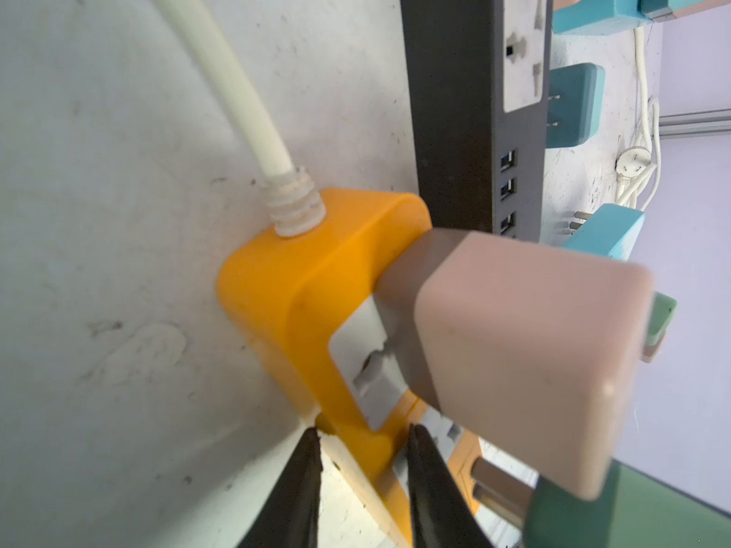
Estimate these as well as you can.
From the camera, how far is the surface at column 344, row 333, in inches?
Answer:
~2.7 inches.
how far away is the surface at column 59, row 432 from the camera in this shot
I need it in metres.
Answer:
~0.062 metres.
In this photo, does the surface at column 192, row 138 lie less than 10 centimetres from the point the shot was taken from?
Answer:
Yes.
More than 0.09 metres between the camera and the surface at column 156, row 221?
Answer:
No.
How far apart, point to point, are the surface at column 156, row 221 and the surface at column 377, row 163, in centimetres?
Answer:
~6.9 centimetres.
